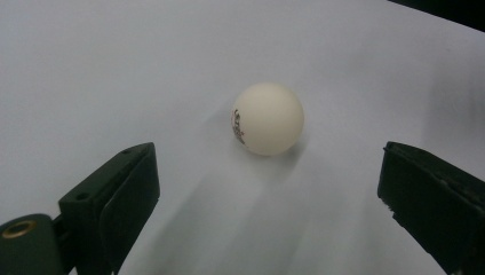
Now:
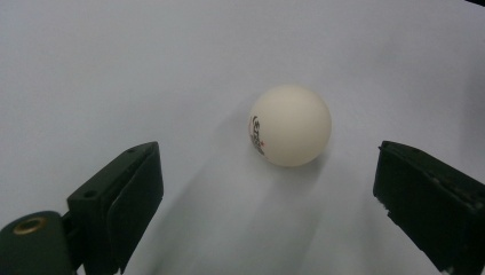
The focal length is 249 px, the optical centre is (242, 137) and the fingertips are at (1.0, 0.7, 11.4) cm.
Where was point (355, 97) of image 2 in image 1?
[330, 98]
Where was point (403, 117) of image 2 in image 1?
[373, 115]
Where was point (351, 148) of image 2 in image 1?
[326, 141]
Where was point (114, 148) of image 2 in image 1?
[112, 149]
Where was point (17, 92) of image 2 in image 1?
[18, 93]
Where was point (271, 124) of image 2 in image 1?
[251, 118]
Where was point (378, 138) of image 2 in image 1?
[349, 133]
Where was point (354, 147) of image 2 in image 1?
[328, 140]
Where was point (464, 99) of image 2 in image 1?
[428, 100]
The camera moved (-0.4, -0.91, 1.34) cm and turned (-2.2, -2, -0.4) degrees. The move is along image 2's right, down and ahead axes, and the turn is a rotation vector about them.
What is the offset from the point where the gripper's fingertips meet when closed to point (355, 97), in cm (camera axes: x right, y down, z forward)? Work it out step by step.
In image 1: (330, 98)
Lens distortion: small
Corrected for the turn = (330, 98) rotated by (2.2, 2, 0.4) degrees = (341, 88)
Disparity in x = 341 - 355 = -14 px
Pixels from centre = 341 - 242 = 99 px
Depth = (focal length * move right - pixels from centre * move ahead) / disparity = (249 * (-0.4) - 99 * 1.34) / (-14) = (-99.6 - 132.66) / (-14) = -232.26 / (-14) = 16.6 cm
Right of the camera = (x - centre x) * depth / focal length = (355 - 242) * 16.6 / 249 = 7.5 cm
Down from the camera = (y - centre y) * depth / focal length = (97 - 137) * 16.6 / 249 = -2.7 cm
Offset = (right, down, depth) - fingertips = (7.5, -2.7, 16.6) - (1.0, 0.7, 11.4) = (6.5, -3.4, 5.2) cm
Would closing now pinch that exact spot? no
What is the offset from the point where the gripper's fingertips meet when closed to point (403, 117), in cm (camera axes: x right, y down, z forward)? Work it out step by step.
In image 1: (373, 115)
Lens distortion: small
Corrected for the turn = (373, 115) rotated by (2.2, 2, 0.4) degrees = (385, 106)
Disparity in x = 385 - 403 = -18 px
Pixels from centre = 385 - 242 = 143 px
Depth = (focal length * move right - pixels from centre * move ahead) / disparity = (249 * (-0.4) - 143 * 1.34) / (-18) = (-99.6 - 191.62) / (-18) = -291.22 / (-18) = 16.2 cm
Right of the camera = (x - centre x) * depth / focal length = (403 - 242) * 16.2 / 249 = 10.5 cm
Down from the camera = (y - centre y) * depth / focal length = (117 - 137) * 16.2 / 249 = -1.3 cm
Offset = (right, down, depth) - fingertips = (10.5, -1.3, 16.2) - (1.0, 0.7, 11.4) = (9.5, -2.0, 4.8) cm
Would closing now pinch that exact spot? no
